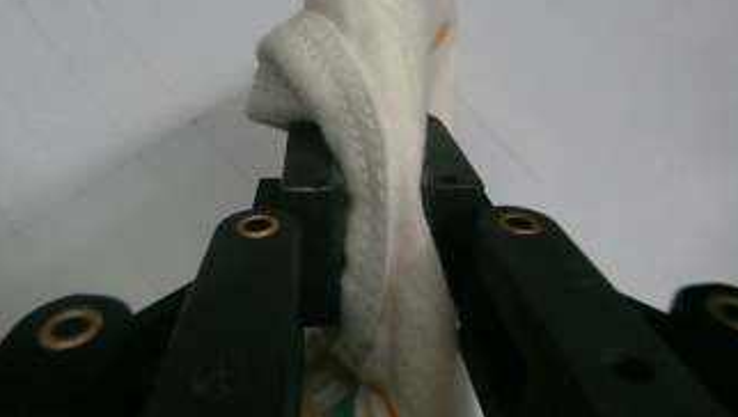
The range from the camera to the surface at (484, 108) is 275 millimeters.
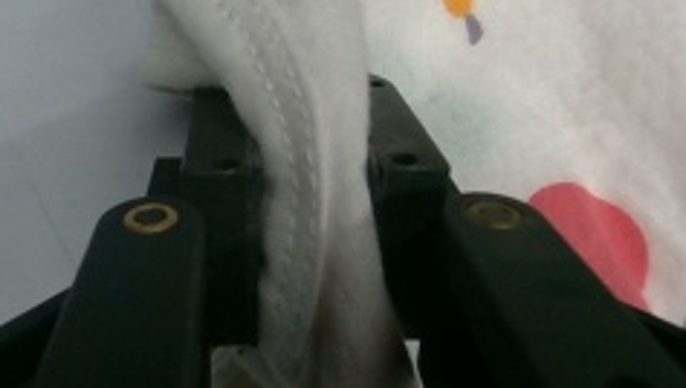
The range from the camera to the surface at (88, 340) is 57 millimeters.
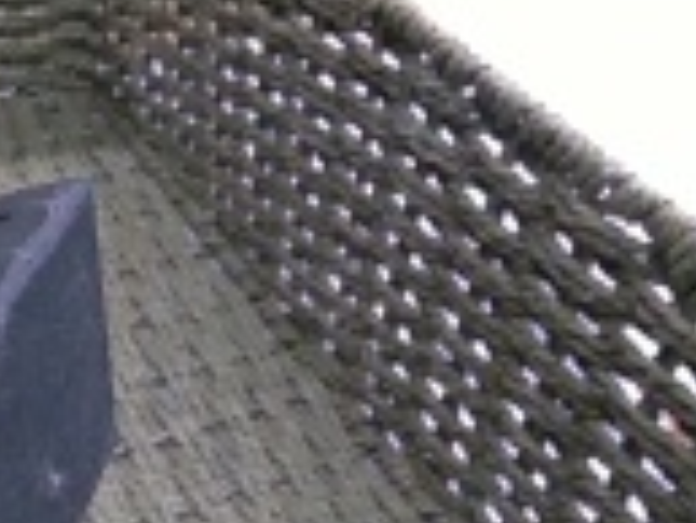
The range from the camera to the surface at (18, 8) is 414 millimeters.
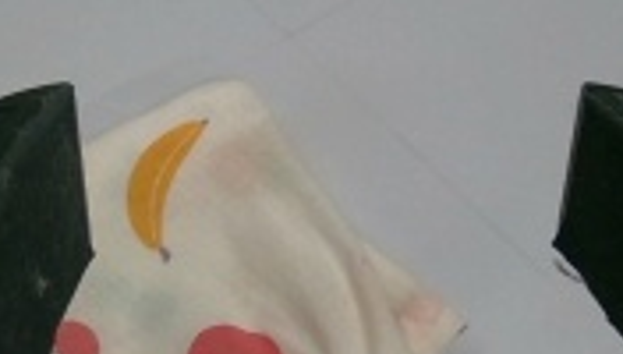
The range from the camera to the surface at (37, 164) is 90 millimeters.
